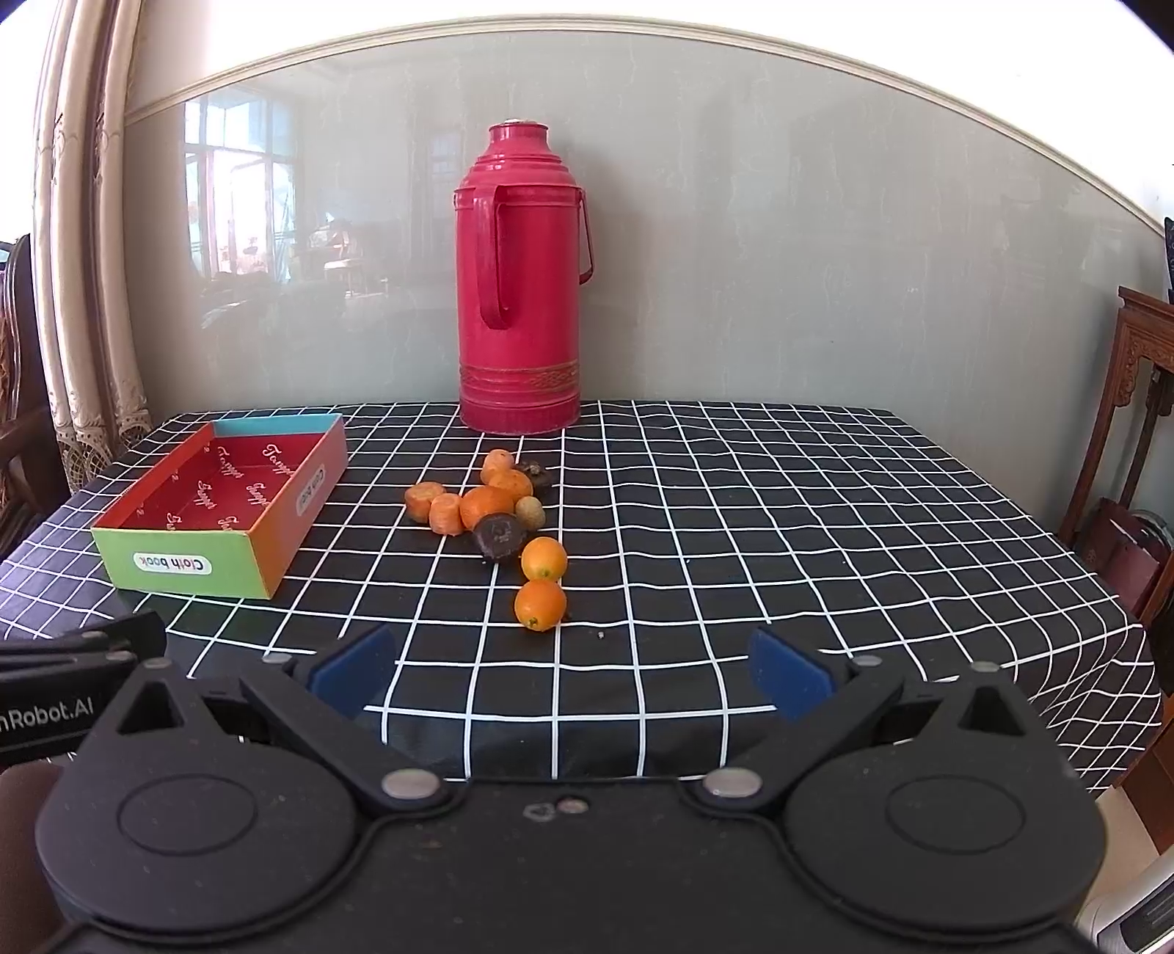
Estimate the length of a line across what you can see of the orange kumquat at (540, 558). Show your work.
True span ≈ 3.1 cm
Endpoints: (521, 557), (567, 561)
Apparent span = √((567 - 521)² + (561 - 557)²) = 46 px
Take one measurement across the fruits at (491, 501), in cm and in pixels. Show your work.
True span ≈ 4.4 cm
Endpoints: (459, 515), (512, 493)
Apparent span = √((512 - 459)² + (515 - 493)²) = 57 px
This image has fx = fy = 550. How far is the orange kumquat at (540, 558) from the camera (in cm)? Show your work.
Distance = focal length × true span / apparent span = 550 × 3.1 / 46 = 37.1 cm
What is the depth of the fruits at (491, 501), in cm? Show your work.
Distance = focal length × true span / apparent span = 550 × 4.4 / 57 = 42.5 cm
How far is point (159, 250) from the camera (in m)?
0.612
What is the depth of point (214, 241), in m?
0.619
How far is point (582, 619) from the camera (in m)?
0.337
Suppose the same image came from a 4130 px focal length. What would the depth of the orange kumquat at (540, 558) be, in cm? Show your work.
Distance = focal length × true span / apparent span = 4130 × 3.1 / 46 = 278.3 cm
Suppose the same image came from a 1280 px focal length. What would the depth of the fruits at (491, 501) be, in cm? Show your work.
Distance = focal length × true span / apparent span = 1280 × 4.4 / 57 = 98.8 cm
